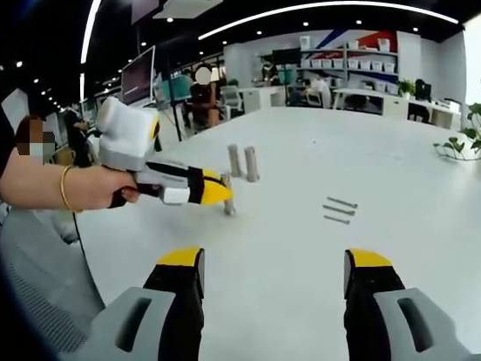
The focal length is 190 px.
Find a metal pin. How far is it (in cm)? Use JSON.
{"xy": [252, 176], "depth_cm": 35.1}
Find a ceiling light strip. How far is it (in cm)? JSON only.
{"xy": [215, 30], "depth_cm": 385.7}
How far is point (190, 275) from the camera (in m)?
0.10
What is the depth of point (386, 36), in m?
3.25
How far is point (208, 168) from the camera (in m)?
0.42
